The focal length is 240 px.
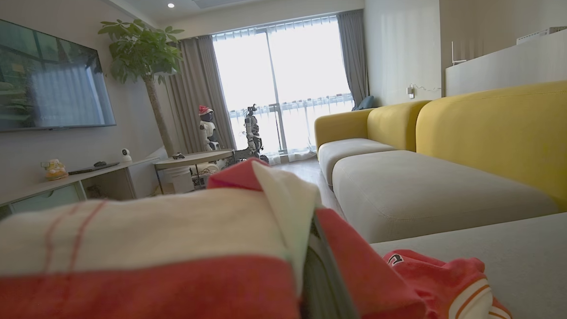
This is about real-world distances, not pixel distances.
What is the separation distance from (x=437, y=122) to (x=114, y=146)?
2.805 metres

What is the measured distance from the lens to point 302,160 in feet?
12.603

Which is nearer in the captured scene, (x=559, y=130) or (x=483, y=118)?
(x=559, y=130)

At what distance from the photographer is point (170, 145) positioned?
3.008 metres

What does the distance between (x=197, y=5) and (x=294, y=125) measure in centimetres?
228.1

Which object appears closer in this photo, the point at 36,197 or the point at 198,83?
the point at 36,197

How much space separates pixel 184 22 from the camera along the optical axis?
388.9cm

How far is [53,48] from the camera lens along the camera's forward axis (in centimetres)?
199.5

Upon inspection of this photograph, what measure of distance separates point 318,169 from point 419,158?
176.3 centimetres

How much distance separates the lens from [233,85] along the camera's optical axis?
4012mm

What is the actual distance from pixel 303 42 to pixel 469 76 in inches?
114.36

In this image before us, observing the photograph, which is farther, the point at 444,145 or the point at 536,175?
the point at 444,145

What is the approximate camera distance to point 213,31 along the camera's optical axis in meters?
3.905

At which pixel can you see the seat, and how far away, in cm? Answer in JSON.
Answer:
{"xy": [543, 251], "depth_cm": 41.4}

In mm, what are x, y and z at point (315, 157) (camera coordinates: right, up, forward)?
(504, 34, 3896)

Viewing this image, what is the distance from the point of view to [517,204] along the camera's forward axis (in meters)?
0.674

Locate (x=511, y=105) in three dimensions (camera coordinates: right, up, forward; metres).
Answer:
(0.838, 0.198, 0.861)

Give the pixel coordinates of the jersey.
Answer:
[449,285]

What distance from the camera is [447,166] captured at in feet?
3.544
